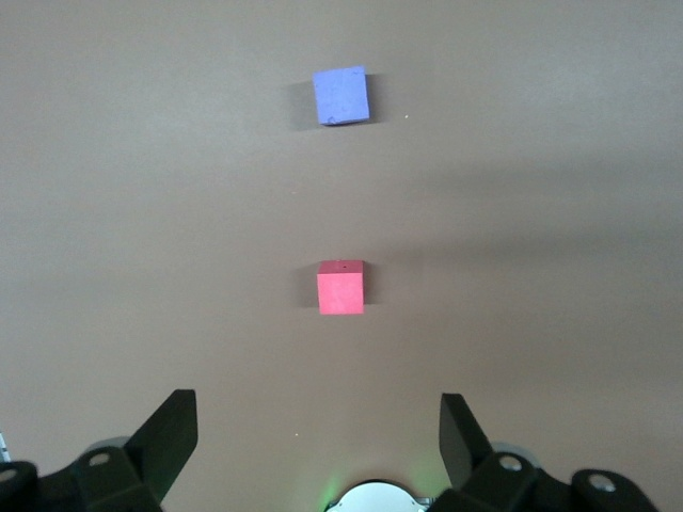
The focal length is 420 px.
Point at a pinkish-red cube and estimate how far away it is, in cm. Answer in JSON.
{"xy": [339, 289], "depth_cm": 55.9}
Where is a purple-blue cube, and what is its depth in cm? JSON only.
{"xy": [342, 96], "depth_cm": 48.7}
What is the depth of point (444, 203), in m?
0.578
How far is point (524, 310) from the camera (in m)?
0.618
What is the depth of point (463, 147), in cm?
55.6
